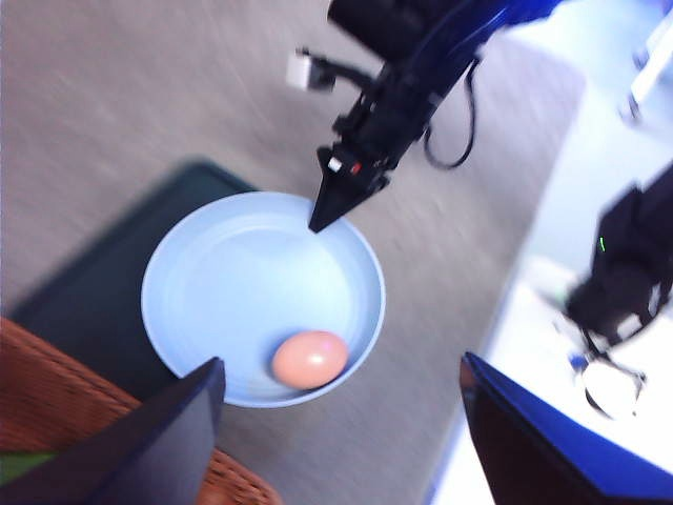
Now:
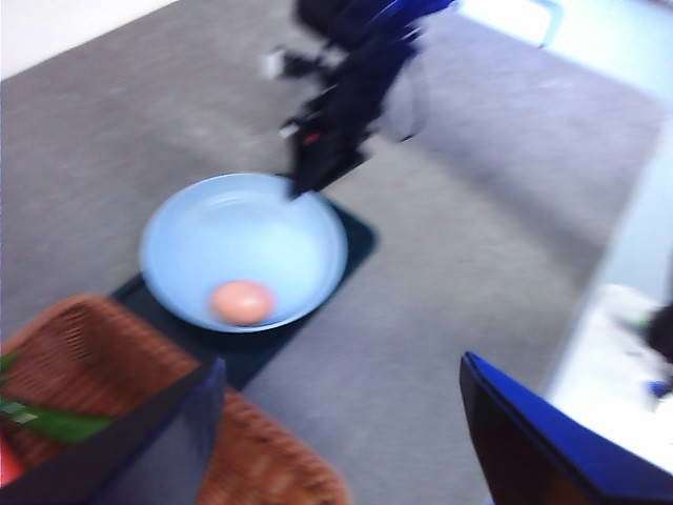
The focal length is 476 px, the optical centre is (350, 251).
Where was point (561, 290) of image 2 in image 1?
[489, 268]
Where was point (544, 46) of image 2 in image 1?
hidden
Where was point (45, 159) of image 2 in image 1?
out of view
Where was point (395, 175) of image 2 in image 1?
hidden
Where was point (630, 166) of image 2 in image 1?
[551, 139]
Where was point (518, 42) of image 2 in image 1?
hidden
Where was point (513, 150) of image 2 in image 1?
[440, 127]
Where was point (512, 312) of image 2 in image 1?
[444, 293]
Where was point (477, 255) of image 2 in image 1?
[408, 236]
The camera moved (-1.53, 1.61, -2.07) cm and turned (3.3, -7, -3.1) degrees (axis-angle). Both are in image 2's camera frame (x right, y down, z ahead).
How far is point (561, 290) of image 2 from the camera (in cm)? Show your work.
In image 1: (489, 268)
Lens distortion: small
Without the rotation = (489, 268) rotated by (-3.3, 7, 3.1) degrees = (554, 306)
Parallax in y = 306 - 290 = 16 px
Pixels from centre = 306 - 251 = 55 px
Depth = (focal length × move down - pixels from centre × move ahead) / parallax = (476 × 1.61 - 55 × (-2.07)) / 16 = (766.36 - (-113.85)) / 16 = 880.21 / 16 = 55.0 cm
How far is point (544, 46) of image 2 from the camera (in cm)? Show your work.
In image 1: hidden, so can't triangulate
Depth by eye ≈ 87.6 cm
